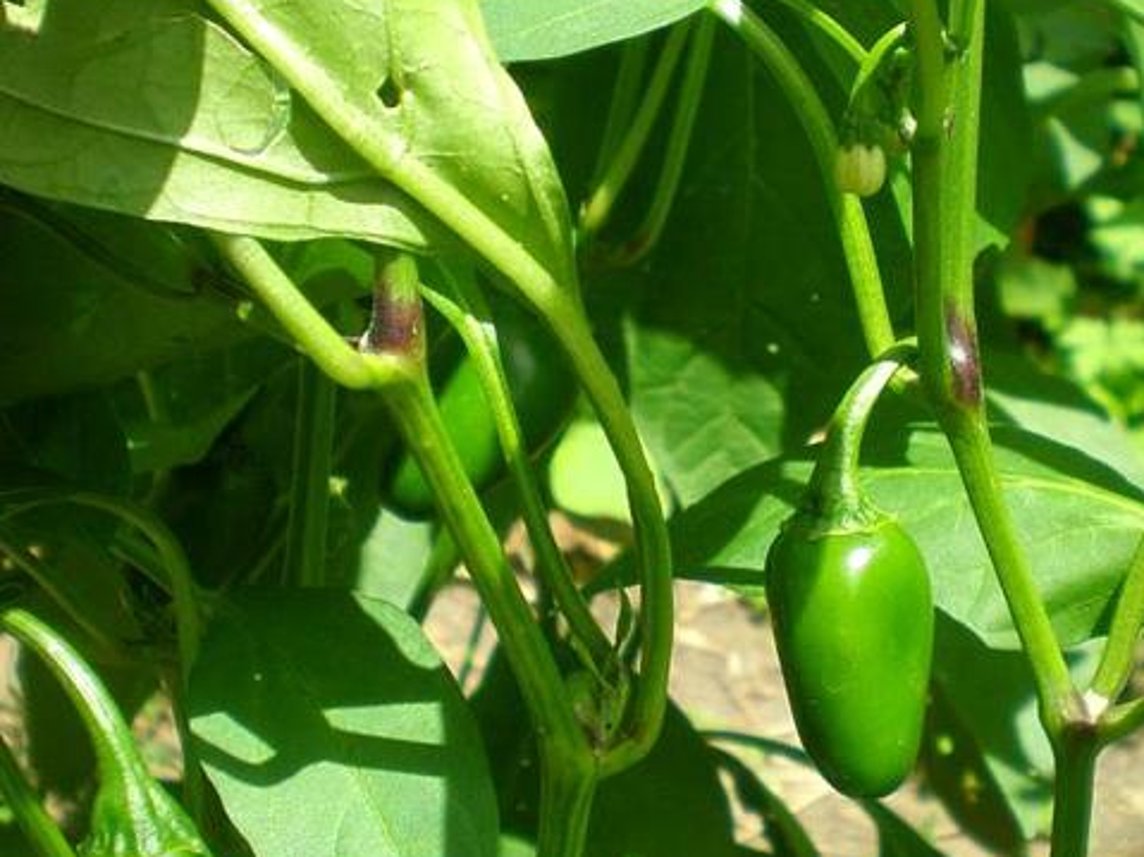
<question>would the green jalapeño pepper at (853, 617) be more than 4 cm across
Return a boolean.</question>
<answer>false</answer>
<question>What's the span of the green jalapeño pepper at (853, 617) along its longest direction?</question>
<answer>~5 cm</answer>
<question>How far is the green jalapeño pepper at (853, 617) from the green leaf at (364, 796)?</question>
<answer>~6 cm</answer>
